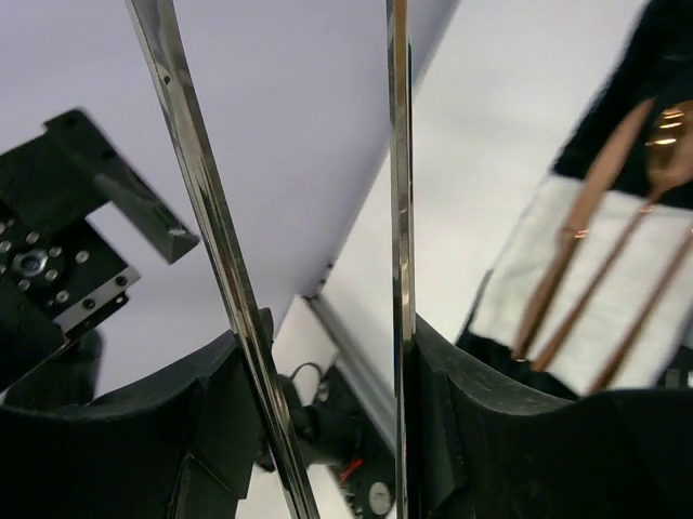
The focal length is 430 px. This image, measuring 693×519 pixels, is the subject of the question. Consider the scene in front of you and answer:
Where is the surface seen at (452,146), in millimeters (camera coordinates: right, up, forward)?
(120, 135, 495)

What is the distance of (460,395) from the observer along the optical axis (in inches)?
2.93

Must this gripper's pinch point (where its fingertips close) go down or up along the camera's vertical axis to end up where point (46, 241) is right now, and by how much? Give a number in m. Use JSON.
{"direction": "up", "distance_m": 0.031}

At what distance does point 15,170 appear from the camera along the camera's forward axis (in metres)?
0.226

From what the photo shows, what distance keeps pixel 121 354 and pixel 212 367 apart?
66.9cm

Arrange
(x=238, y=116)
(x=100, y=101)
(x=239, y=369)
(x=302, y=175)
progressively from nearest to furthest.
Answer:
(x=239, y=369) < (x=100, y=101) < (x=238, y=116) < (x=302, y=175)

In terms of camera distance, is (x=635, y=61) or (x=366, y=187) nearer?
(x=635, y=61)

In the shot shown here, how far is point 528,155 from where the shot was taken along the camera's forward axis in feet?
1.302

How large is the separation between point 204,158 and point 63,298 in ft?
0.603

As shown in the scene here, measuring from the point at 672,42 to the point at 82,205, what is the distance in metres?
0.400

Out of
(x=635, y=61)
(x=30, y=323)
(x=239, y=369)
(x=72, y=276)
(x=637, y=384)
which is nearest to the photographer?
(x=239, y=369)

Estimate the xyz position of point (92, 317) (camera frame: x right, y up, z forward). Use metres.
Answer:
(-0.142, -0.031, 0.236)

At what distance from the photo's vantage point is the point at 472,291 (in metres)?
0.411

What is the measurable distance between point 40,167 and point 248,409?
205 mm

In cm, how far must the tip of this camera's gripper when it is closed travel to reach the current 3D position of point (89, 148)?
17.9

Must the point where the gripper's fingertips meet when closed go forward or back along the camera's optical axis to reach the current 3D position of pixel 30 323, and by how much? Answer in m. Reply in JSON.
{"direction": "forward", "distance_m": 0.065}

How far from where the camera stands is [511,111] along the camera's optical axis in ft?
1.415

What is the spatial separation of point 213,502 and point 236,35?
58.6cm

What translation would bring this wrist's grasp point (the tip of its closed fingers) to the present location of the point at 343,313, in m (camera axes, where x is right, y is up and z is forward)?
(-0.002, -0.051, 0.444)

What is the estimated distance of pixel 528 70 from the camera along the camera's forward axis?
1.402ft

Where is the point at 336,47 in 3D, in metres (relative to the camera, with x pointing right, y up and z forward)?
(-0.017, 0.302, 0.595)

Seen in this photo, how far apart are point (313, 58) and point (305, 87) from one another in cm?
3.8

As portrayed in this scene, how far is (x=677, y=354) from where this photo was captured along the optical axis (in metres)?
0.244

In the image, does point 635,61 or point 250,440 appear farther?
point 635,61

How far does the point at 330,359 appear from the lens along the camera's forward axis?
577 millimetres

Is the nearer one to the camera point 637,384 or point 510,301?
point 637,384

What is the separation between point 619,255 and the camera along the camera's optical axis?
0.296 m
